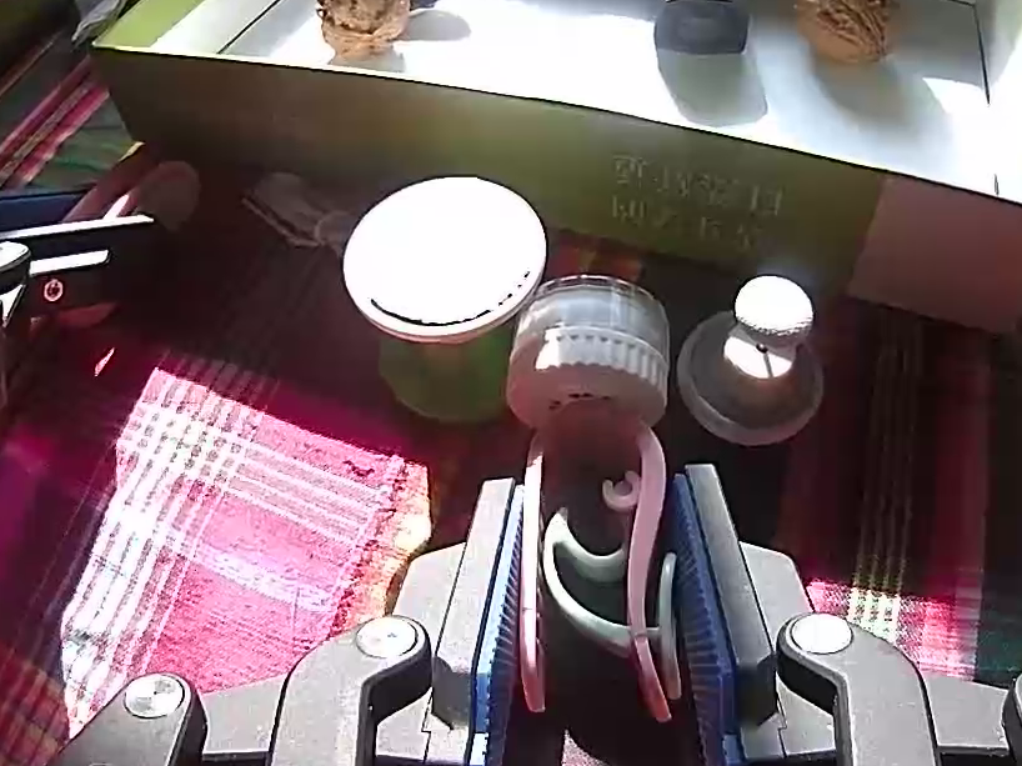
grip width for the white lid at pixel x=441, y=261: 1.3 inches.
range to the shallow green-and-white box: 4.9 inches.
